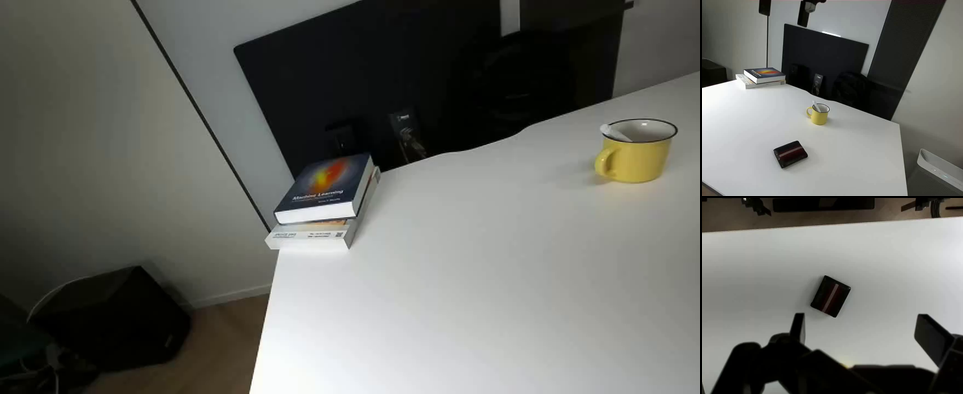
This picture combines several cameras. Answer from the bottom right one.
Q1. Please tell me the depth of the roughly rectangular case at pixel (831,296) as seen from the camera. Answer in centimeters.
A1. 61.8 centimeters

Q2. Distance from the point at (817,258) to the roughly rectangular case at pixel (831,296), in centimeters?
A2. 12.2 centimeters

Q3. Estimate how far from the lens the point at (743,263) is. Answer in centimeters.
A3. 59.1 centimeters

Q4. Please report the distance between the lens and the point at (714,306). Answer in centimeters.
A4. 62.1 centimeters

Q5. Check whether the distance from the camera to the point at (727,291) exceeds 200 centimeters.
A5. no

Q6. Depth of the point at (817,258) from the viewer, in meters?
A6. 0.607 meters

